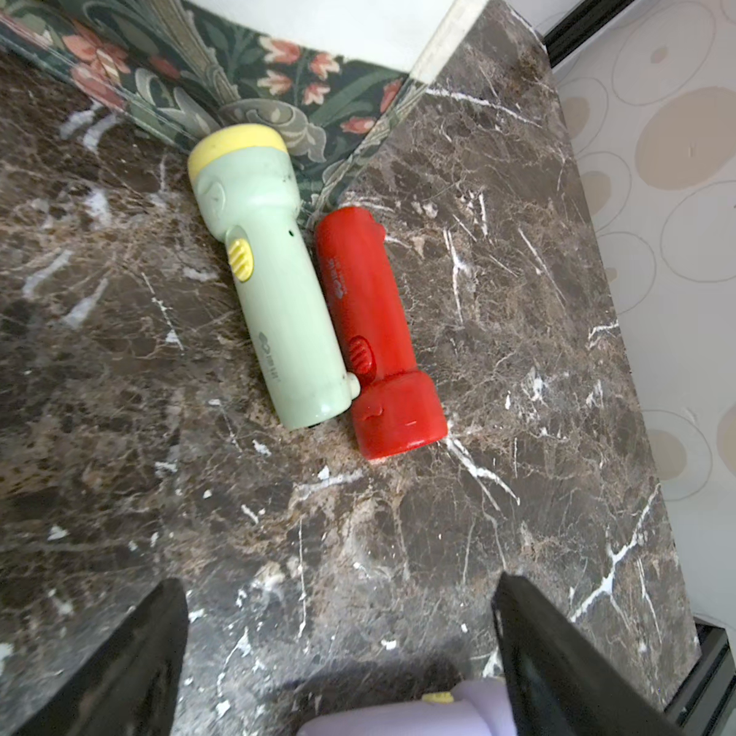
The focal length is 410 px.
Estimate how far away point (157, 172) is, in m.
0.190
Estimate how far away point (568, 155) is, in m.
0.499
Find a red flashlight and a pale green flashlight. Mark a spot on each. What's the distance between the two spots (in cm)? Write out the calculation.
Red flashlight: at (371, 330), depth ~ 20.3 cm
Pale green flashlight: at (272, 286), depth ~ 17.5 cm
Gap across the image ~ 4.7 cm
Depth gap = 20.3 - 17.5 = 2.8 cm
Straight-line distance = sqrt(gap across the image**2 + depth gap**2) = sqrt(4.7**2 + 2.8**2) = 5.5 cm
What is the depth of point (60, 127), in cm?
17.0
